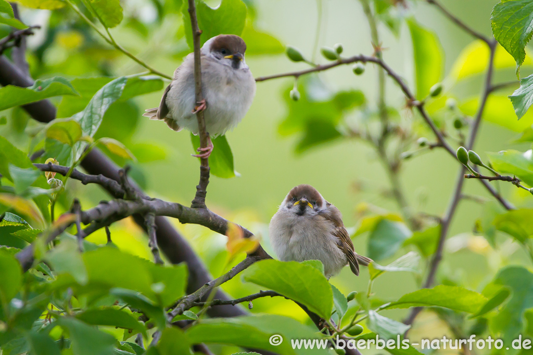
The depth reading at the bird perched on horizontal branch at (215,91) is 471 millimeters.
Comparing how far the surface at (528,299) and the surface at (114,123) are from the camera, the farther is the surface at (114,123).
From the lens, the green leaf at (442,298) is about 360 millimeters away.
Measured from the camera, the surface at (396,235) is 565 millimeters away.
